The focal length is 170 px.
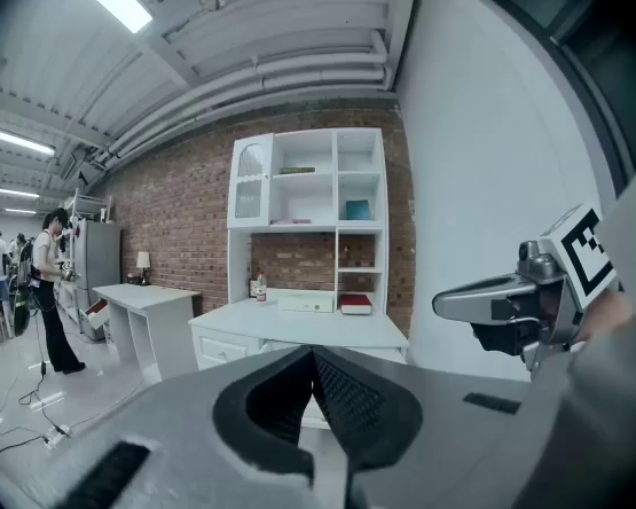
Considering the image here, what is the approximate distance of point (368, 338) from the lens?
650 millimetres

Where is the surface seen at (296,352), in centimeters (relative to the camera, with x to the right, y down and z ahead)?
(-1.3, 5.9, 9.4)

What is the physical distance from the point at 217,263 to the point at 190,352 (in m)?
0.884

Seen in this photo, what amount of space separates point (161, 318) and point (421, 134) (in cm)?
232.2

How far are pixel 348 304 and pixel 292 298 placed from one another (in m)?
0.334

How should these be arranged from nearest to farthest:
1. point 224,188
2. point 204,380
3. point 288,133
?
point 204,380 → point 288,133 → point 224,188

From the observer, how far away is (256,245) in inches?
53.60

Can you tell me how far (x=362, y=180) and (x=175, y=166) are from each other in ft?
6.565

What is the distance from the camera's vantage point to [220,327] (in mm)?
690

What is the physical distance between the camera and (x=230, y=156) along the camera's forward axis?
1411 millimetres

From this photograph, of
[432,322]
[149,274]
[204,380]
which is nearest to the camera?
[204,380]

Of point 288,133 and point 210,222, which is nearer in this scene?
point 288,133

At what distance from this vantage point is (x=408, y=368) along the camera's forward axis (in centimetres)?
7.0

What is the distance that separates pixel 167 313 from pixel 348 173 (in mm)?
1654

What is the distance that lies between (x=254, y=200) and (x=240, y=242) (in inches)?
13.87

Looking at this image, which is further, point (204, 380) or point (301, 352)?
point (301, 352)

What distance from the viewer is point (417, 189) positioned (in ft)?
3.890

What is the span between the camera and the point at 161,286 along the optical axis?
4.920 feet

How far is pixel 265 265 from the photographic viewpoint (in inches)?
53.27

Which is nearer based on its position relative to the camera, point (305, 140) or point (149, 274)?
point (305, 140)

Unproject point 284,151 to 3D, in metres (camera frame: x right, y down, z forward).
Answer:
(-0.253, -0.810, 1.235)

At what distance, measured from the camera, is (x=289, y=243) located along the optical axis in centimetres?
133.3

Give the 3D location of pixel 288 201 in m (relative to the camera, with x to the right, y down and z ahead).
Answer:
(-0.224, -0.408, 1.275)
